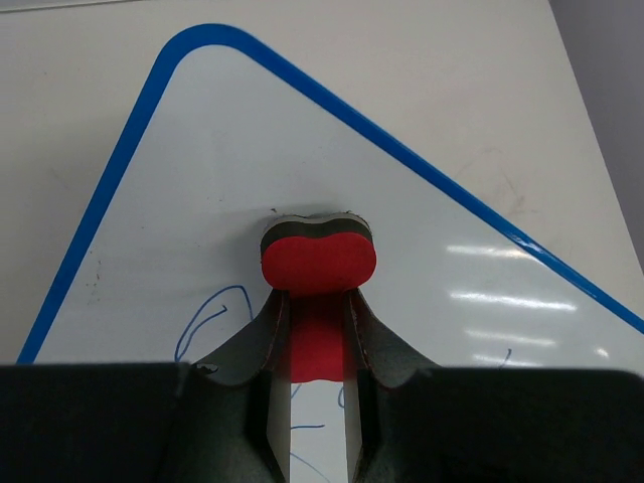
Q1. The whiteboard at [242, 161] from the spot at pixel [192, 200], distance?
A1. Somewhere around 2.3 cm.

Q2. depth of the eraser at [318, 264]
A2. Looks like 13.5 cm.

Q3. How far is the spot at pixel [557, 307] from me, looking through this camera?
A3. Its depth is about 19.6 cm.

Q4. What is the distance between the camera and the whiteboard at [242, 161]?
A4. About 13.8 cm from the camera.

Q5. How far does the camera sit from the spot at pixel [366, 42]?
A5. About 34.4 cm from the camera.

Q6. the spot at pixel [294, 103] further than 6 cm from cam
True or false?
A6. True

